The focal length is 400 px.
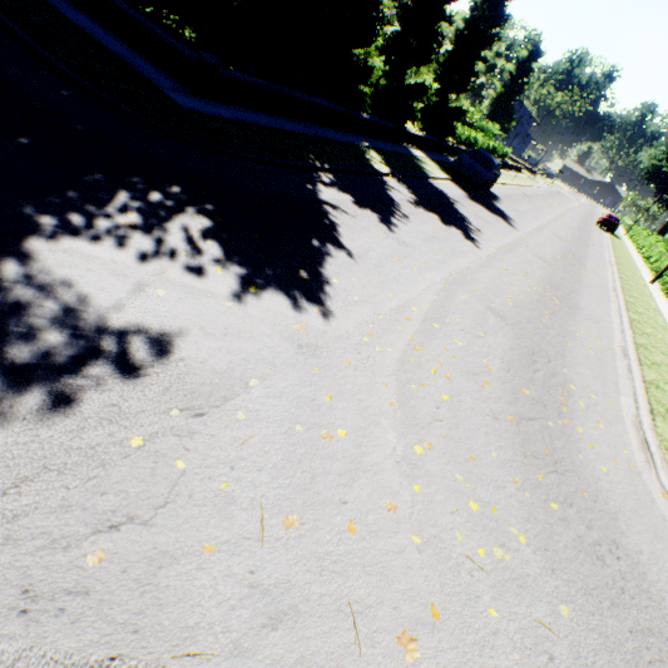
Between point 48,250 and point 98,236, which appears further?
point 98,236

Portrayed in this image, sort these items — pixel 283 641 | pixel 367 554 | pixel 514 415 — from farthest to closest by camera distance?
1. pixel 514 415
2. pixel 367 554
3. pixel 283 641

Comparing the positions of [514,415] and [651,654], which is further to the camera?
[514,415]

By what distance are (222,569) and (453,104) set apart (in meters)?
27.5

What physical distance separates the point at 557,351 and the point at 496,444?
166 inches

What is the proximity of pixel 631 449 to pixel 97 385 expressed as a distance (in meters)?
7.22

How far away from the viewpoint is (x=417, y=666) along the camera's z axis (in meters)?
2.67

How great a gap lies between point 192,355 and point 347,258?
3.69 meters

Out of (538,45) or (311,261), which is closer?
(311,261)

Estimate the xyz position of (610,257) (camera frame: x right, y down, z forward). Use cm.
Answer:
(1751, -488, 2408)

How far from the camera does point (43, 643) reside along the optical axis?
2088mm

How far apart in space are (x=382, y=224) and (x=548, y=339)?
4366 millimetres

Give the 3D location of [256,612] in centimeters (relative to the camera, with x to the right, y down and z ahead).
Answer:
(-45, 164, 253)

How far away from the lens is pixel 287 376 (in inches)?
161

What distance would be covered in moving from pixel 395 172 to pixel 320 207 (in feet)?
22.6

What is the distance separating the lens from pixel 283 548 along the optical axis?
2.86 m

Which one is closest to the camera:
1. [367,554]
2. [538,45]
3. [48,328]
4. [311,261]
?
[367,554]

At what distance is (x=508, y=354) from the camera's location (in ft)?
22.3

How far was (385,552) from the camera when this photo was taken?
315 centimetres

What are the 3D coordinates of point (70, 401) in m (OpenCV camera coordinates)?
(-1.85, 0.46, 2.99)

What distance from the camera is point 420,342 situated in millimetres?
5727

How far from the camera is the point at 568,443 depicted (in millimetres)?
5448

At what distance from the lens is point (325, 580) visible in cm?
282
